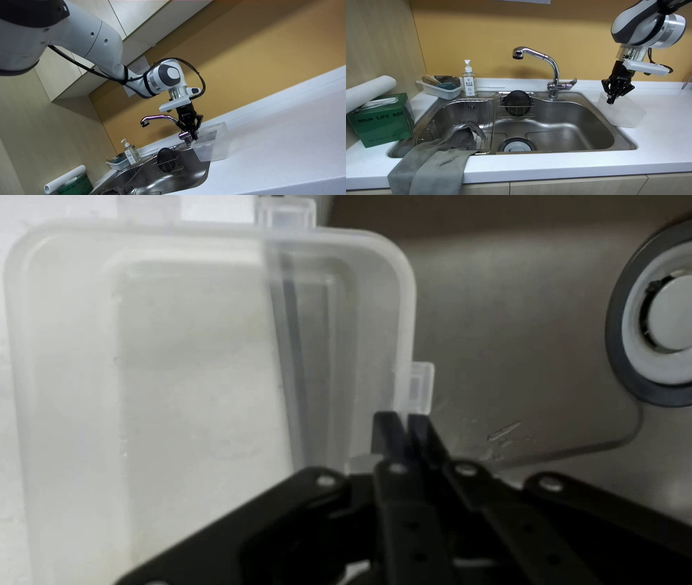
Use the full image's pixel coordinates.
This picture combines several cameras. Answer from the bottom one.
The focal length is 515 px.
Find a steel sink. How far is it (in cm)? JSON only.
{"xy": [511, 319], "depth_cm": 46.5}
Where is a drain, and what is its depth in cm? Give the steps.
Location: (682, 313)
Edges: (681, 223), (681, 406)
Apparent size = 406 - 223 = 183 px
Real size ~ 18.3 cm
Distance from the camera = focal length * real size / apparent size = 515 * 18.3 / 183 = 51.5 cm
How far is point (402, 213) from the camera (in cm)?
42.0
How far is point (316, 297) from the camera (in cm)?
22.8
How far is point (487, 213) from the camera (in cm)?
43.2
